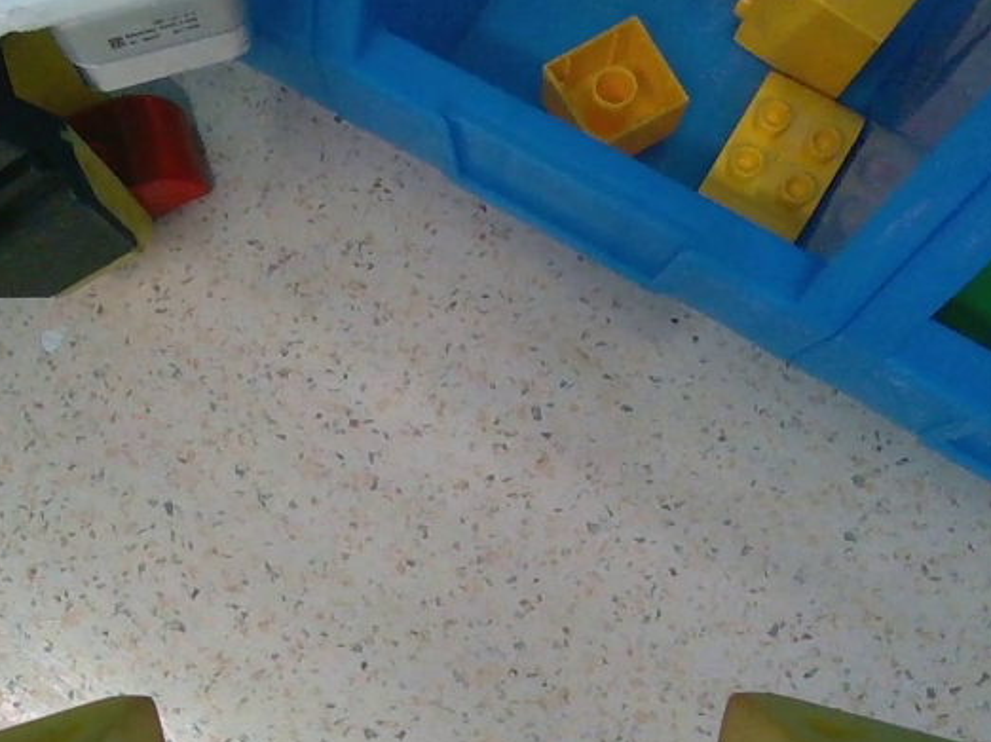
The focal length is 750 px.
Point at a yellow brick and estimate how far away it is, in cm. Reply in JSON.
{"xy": [777, 166], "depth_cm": 21.7}
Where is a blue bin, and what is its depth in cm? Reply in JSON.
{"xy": [435, 71], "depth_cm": 19.2}
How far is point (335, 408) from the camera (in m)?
0.24
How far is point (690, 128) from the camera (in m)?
0.24
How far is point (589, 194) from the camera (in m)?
0.19
